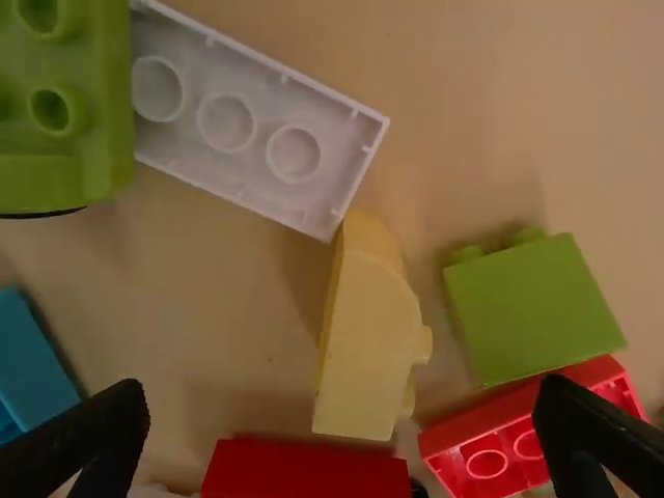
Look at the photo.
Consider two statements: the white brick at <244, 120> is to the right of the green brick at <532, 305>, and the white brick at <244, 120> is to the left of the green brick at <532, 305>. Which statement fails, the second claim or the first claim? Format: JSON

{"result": "the first claim"}

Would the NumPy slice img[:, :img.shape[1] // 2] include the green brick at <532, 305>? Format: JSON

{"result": "no"}

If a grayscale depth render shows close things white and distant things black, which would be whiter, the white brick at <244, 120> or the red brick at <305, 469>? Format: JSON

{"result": "the white brick"}

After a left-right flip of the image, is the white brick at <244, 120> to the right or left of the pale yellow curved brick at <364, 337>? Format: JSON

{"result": "right"}

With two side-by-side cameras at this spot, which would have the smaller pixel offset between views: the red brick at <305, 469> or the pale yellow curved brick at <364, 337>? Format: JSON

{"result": "the red brick"}

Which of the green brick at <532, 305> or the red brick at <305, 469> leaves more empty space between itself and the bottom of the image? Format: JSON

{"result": "the green brick"}

